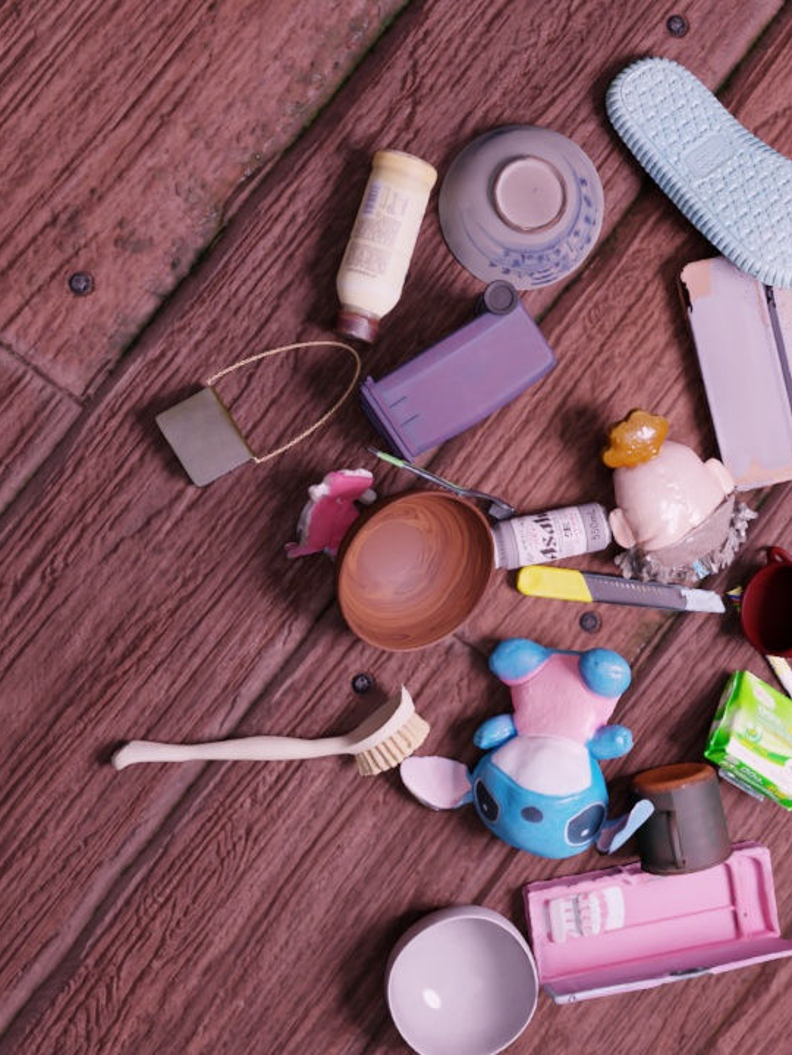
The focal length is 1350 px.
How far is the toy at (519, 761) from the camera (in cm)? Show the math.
Edge pixels: (409, 758), (619, 758)
Physical span ≈ 18.4 cm
Span in the image = 619 − 409 = 210 px
Depth = focal length × physical span ÷ span in the image = 1350 × 18.4 ÷ 210 = 118.3 cm
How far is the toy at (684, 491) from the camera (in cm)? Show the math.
Edge pixels: (662, 417), (662, 584)
Physical span ≈ 14.9 cm
Span in the image = 584 − 417 = 167 px
Depth = focal length × physical span ÷ span in the image = 1350 × 14.9 ÷ 167 = 120.4 cm
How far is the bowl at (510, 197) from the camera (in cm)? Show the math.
Edge pixels: (521, 124), (521, 291)
Physical span ≈ 14.7 cm
Span in the image = 291 − 124 = 167 px
Depth = focal length × physical span ÷ span in the image = 1350 × 14.7 ÷ 167 = 118.8 cm
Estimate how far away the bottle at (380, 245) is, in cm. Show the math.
Edge pixels: (409, 153), (352, 339)
Physical span ≈ 16.8 cm
Span in the image = √((409 − 352)² + (339 − 153)²) = 195 px
Depth = focal length × physical span ÷ span in the image = 1350 × 16.8 ÷ 195 = 116.3 cm
